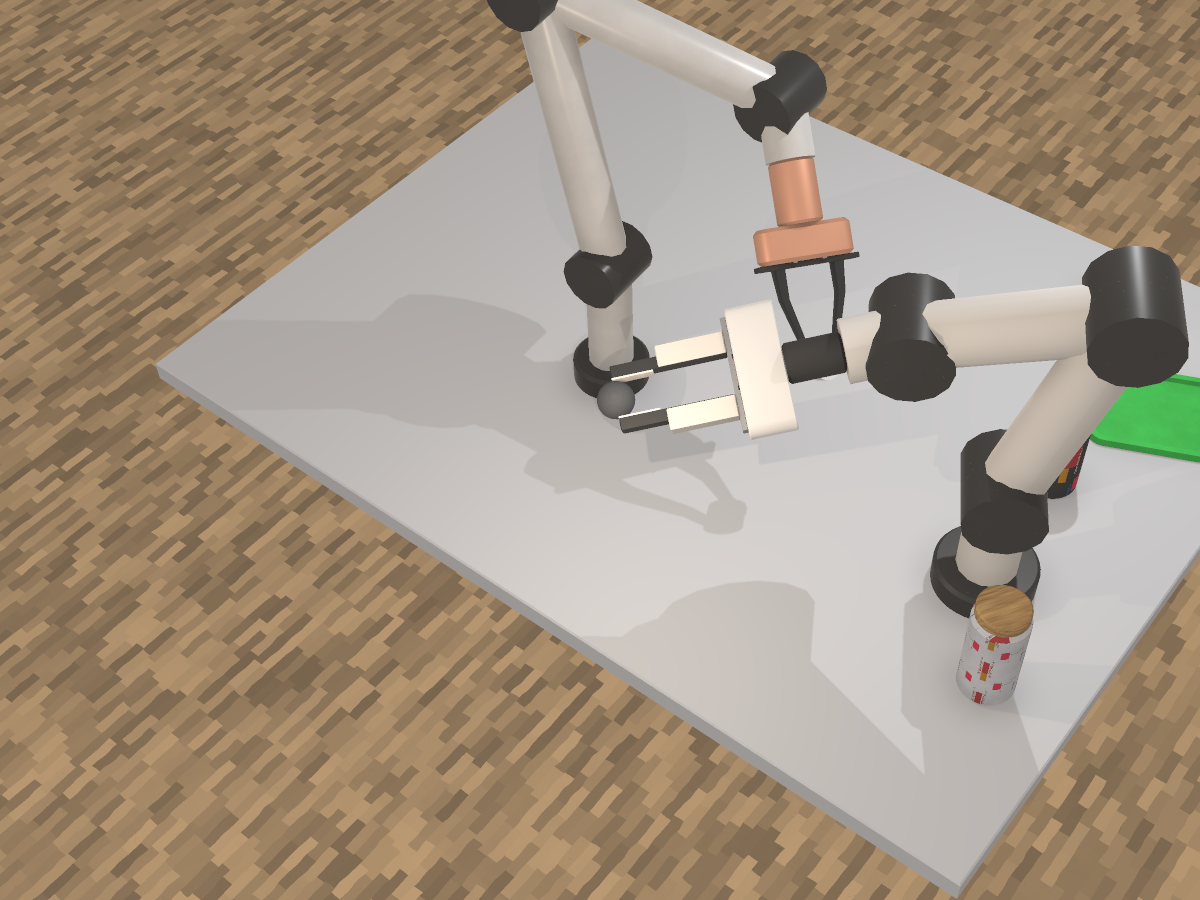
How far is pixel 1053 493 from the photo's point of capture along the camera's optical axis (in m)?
1.914

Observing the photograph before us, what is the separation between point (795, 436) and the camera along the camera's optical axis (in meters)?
2.005

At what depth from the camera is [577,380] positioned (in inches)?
81.09

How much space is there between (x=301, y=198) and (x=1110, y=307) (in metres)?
2.323

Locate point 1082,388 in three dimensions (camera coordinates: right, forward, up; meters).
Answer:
(0.457, 1.566, 0.058)

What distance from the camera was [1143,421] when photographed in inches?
78.75

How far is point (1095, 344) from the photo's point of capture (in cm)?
149.8

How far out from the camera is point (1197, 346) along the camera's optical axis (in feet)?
6.844

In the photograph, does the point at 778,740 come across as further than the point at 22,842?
No

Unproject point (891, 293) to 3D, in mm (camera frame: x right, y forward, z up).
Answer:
(295, 1675, 159)

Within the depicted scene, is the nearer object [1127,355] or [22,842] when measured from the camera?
[1127,355]

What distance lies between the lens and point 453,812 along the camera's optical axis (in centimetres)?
252.1

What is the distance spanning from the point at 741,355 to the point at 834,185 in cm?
70.5

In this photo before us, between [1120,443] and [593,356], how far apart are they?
0.641m

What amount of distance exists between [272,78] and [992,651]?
8.641ft

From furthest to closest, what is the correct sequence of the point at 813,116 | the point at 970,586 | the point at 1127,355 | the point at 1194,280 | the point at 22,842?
the point at 813,116 > the point at 1194,280 > the point at 22,842 > the point at 970,586 > the point at 1127,355

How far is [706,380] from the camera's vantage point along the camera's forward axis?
207.1 cm

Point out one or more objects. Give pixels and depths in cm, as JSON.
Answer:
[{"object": "jar", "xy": [995, 645], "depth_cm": 165.8}]
